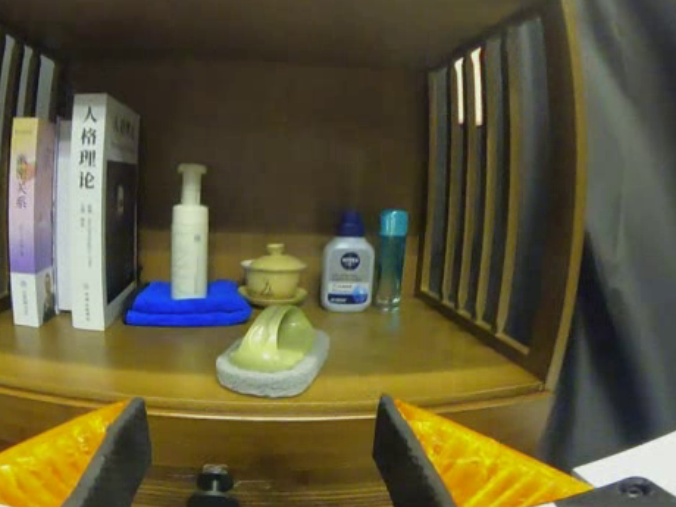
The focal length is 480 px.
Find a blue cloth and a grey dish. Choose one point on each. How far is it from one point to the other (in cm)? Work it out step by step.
Blue cloth: pixel (196, 312), depth: about 50.5 cm
Grey dish: pixel (275, 359), depth: about 33.6 cm
Gap in the image plane: about 8.6 cm
Depth gap = 50.5 - 33.6 = 16.9 cm
Straight-line distance = sqrt(gap in the image plane^2 + depth gap^2) = sqrt(8.6^2 + 16.9^2) = 19.0 cm
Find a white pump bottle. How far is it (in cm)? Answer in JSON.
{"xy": [190, 232], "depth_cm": 55.6}
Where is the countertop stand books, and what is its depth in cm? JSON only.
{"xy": [85, 207], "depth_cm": 45.1}
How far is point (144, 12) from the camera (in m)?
0.444
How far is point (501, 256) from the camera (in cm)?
43.8
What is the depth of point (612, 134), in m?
0.974
